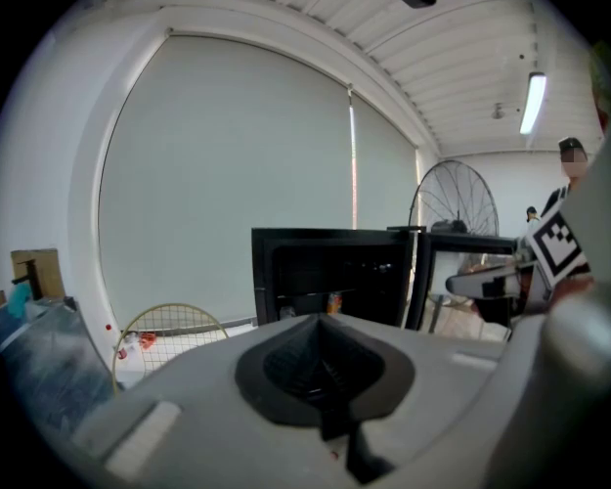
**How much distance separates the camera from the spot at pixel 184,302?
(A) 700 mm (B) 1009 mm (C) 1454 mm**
A

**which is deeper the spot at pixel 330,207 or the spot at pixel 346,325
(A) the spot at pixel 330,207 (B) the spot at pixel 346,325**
A

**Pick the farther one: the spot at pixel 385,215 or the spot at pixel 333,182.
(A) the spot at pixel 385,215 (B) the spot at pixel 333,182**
A

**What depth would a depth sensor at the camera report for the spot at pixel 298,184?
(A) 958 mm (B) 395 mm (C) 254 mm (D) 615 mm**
A

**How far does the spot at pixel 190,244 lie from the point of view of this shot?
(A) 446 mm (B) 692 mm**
B

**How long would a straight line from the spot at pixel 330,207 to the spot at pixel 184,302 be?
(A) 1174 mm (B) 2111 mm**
A

